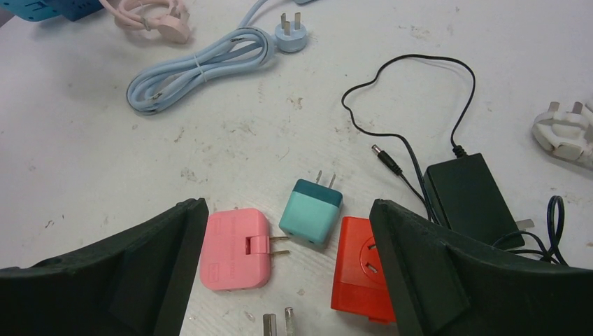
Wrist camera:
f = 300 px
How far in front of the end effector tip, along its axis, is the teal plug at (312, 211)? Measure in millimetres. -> Approximately 47mm
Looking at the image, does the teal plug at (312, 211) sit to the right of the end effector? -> Yes
